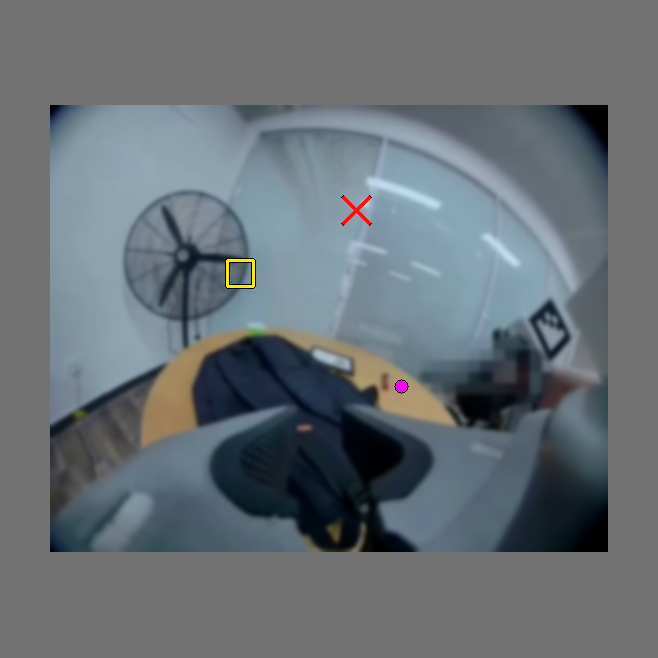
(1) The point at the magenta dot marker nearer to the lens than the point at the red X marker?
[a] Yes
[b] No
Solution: a
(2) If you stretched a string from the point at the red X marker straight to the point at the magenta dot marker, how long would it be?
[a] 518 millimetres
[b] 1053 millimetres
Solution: b
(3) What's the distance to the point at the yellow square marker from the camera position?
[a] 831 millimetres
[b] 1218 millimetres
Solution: a
